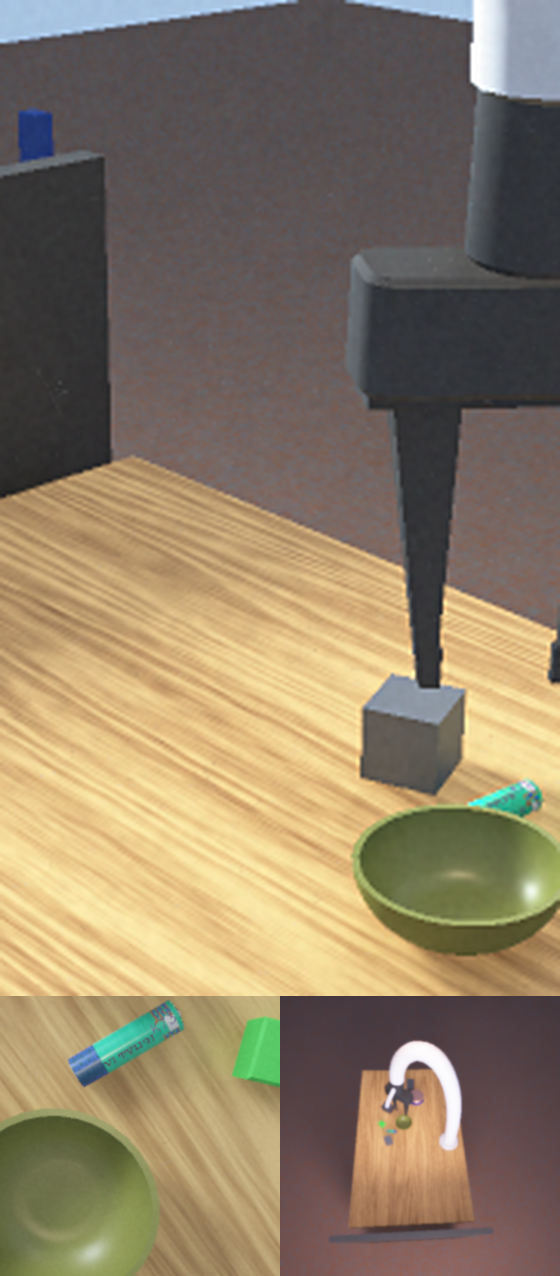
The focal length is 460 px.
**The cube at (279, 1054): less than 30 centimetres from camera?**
yes

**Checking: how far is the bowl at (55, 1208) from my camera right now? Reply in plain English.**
About 21.4 centimetres.

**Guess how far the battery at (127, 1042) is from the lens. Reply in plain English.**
Around 19.3 centimetres.

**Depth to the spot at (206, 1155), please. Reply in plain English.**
The camera is 21.8 centimetres from the spot at (206, 1155).

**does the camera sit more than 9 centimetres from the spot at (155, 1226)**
yes

